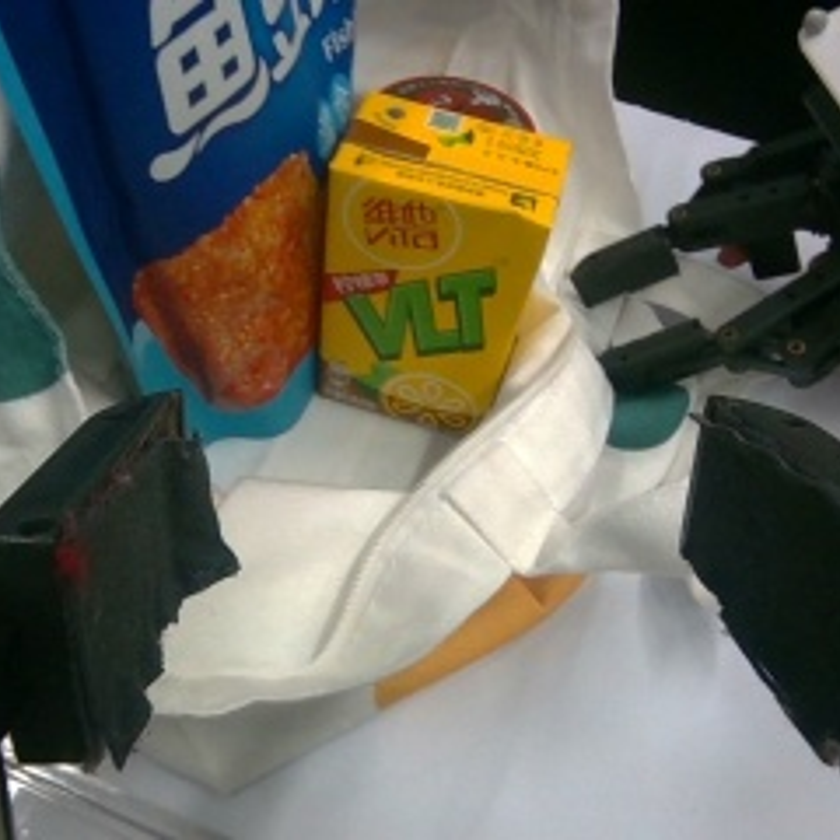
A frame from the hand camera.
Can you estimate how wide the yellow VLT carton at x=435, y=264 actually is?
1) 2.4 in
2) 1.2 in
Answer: 1)
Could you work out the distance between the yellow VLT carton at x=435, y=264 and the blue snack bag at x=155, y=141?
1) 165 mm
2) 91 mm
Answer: 2)
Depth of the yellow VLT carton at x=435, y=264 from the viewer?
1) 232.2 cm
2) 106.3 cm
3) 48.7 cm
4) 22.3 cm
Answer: 4)
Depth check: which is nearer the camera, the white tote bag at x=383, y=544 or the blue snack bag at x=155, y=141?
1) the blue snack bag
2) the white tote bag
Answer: 1)
